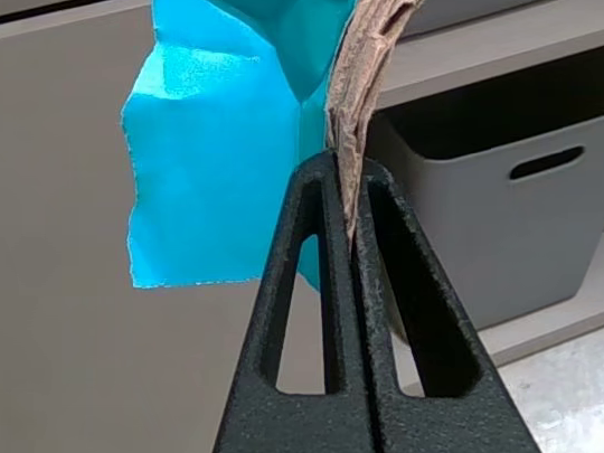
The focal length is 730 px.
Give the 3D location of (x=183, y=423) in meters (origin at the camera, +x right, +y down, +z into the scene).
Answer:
(-0.115, 0.189, 0.698)

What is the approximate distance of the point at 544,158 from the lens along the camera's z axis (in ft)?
2.313

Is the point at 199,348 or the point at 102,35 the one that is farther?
the point at 199,348

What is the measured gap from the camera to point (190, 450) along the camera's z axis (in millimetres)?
735

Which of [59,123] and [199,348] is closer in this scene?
[59,123]

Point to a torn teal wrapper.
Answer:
(230, 20)

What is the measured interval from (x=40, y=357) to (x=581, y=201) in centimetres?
54.5

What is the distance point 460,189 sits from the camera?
2.205 feet

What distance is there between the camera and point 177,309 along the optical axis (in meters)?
0.580

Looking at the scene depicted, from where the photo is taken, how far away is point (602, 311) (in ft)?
2.907

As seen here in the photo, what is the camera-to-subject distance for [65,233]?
0.489m

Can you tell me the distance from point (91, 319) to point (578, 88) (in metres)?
0.568

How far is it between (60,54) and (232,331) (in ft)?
0.986

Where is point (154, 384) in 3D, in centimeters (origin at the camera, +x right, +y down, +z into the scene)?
(-13.0, 13.8, 63.6)

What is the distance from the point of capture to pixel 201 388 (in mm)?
666

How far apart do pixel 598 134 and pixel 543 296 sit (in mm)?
244

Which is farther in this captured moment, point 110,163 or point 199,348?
point 199,348

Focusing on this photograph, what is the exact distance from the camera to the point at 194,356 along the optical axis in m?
0.631
